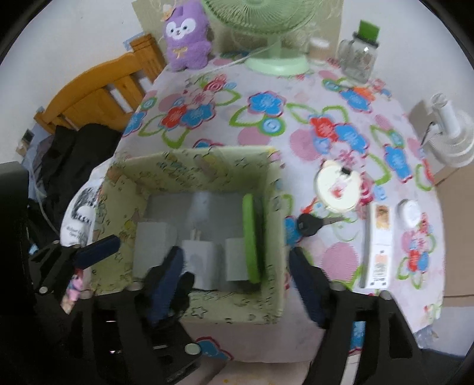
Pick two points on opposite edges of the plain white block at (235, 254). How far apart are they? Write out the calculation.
True span: about 4.5 cm
Edge pixels: (235, 238), (237, 281)
Span in pixels = sqrt((237 - 235)^2 + (281 - 238)^2) = 43 px
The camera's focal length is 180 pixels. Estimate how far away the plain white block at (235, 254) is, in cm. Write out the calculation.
Distance from the camera = focal length * true span / span in pixels = 180 * 4.5 / 43 = 18.8 cm
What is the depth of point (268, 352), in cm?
17.4
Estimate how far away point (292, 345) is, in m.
0.17
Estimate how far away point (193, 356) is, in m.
0.07
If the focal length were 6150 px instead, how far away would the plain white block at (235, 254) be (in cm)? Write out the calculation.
Distance from the camera = focal length * true span / span in pixels = 6150 * 4.5 / 43 = 643.6 cm
